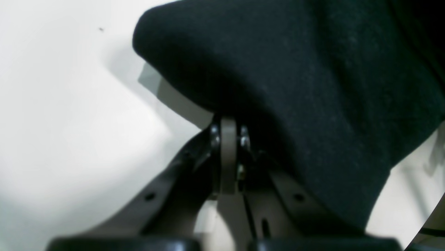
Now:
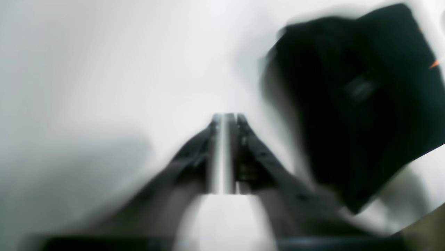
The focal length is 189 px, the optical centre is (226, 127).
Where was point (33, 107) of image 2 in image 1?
out of view
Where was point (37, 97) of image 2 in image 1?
out of view
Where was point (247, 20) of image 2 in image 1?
out of view
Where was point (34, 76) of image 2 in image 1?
out of view
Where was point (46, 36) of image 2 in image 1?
out of view
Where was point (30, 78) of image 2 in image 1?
out of view
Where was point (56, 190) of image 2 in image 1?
out of view
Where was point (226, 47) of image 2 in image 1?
[30, 70]
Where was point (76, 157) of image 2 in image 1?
out of view
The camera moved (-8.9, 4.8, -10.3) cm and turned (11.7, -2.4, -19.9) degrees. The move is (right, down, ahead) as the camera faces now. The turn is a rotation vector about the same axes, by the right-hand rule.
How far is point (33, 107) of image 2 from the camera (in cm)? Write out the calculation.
Match in image 1: out of view, so can't triangulate
Estimated depth ≈ 16.4 cm
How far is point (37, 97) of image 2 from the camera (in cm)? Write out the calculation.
Match in image 1: out of view, so can't triangulate
Estimated depth ≈ 16.5 cm
